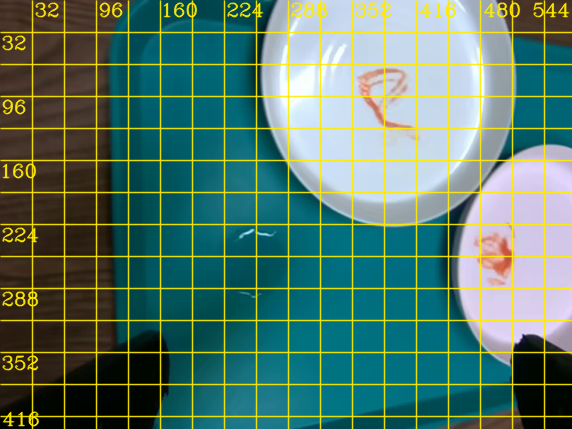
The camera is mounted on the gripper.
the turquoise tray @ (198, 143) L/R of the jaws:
Left
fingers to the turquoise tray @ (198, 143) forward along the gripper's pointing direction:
0.16 metres
